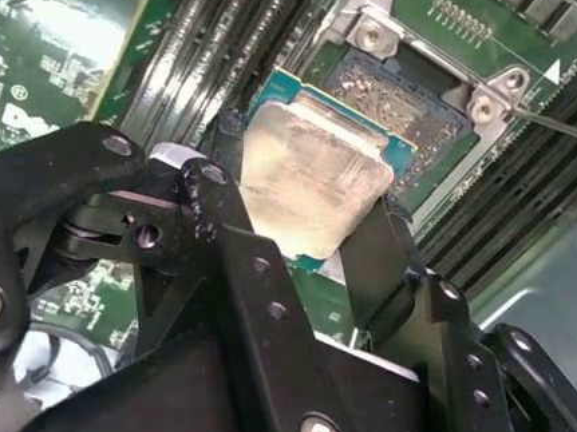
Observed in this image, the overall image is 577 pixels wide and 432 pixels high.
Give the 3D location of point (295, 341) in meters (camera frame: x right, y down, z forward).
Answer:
(0.001, 0.018, 0.075)

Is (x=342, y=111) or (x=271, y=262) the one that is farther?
(x=342, y=111)

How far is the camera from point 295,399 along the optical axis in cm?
6.6

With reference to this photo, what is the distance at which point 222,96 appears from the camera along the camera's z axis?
0.17m

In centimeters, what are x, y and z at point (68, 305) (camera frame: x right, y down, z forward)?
(-9.5, 3.9, 22.7)

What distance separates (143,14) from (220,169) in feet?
0.15

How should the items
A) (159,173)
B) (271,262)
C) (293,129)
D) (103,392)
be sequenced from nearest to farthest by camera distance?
(103,392) → (271,262) → (159,173) → (293,129)

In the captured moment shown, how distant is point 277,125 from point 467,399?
0.261 ft

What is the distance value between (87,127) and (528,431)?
104 millimetres

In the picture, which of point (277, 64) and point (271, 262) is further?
point (277, 64)

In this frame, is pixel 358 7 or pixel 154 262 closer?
pixel 154 262

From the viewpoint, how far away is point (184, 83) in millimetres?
170

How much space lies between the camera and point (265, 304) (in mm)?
79

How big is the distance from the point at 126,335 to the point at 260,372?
0.19m

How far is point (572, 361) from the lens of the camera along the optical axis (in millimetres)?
188

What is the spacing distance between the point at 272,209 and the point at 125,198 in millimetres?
57

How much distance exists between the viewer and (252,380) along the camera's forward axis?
67mm

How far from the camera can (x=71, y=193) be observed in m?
0.09

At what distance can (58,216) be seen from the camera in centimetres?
8.7

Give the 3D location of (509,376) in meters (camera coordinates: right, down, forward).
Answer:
(0.044, 0.032, 0.108)

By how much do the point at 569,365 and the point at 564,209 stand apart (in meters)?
0.06

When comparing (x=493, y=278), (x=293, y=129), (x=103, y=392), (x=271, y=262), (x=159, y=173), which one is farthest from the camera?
(x=493, y=278)

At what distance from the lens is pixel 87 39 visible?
163mm
